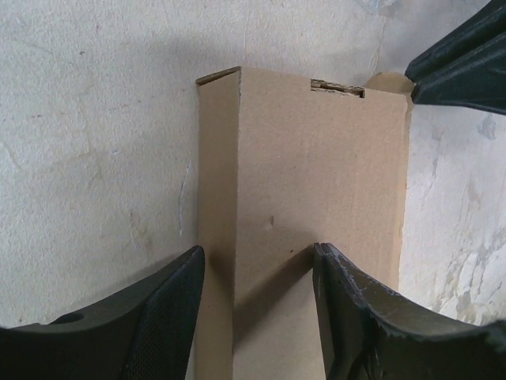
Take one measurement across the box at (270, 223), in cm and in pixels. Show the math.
Physical span ≈ 10.2 cm
Edge pixels: (198, 223), (402, 224)
Span in pixels = √((402 - 198)² + (224 - 223)²) = 204 px
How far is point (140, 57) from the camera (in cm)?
14.7
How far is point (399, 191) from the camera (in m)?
0.17
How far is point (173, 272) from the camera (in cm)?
10.5
